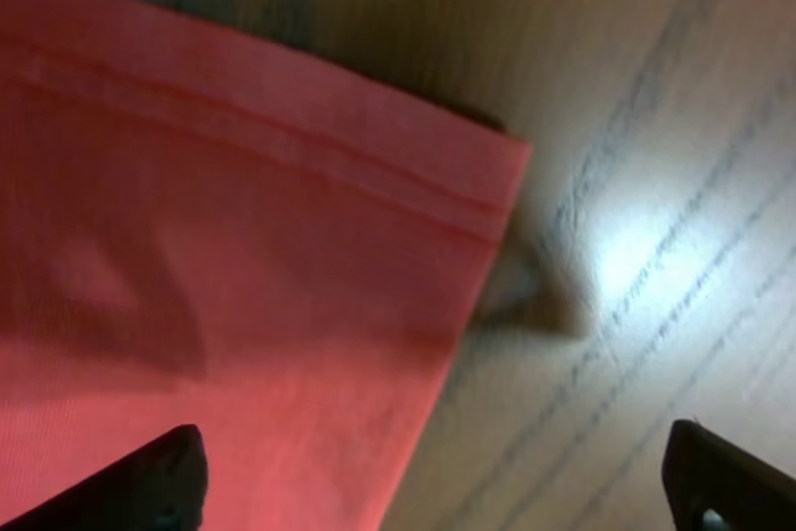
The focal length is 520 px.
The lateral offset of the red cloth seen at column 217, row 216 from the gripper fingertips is 1.6 inches to the left.
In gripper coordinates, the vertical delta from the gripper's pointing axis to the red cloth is 1.6 inches up.
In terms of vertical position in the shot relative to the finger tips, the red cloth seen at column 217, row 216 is further up.
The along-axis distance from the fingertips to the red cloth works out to 0.9 inches.
